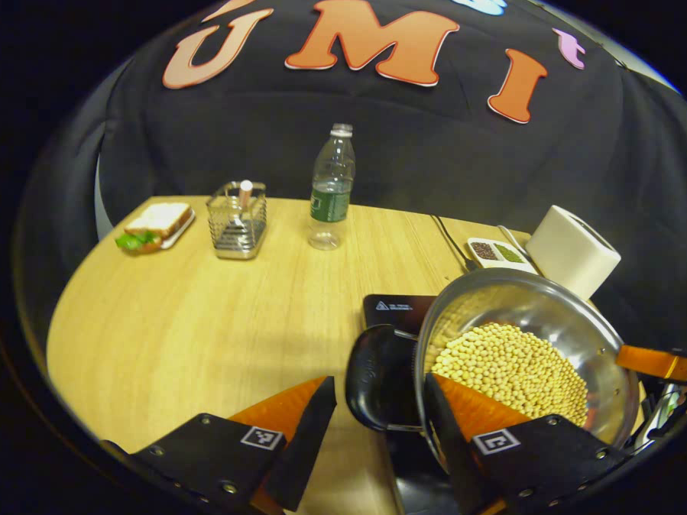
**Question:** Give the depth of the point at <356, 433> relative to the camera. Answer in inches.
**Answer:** 6.9

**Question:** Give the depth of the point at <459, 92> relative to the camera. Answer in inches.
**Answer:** 16.7

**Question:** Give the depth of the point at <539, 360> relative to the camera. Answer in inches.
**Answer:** 6.5

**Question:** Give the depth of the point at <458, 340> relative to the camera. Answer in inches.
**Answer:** 7.5

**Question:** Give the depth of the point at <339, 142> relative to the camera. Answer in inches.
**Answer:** 12.9

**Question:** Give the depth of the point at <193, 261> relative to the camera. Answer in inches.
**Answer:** 13.9

